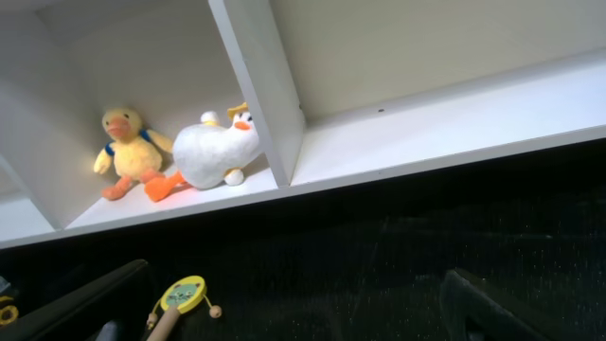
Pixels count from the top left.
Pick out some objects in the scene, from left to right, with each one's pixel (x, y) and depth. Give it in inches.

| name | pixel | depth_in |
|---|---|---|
| yellow duck plush toy | [133, 152] | 17.5 |
| white duck plush toy | [207, 153] | 13.6 |

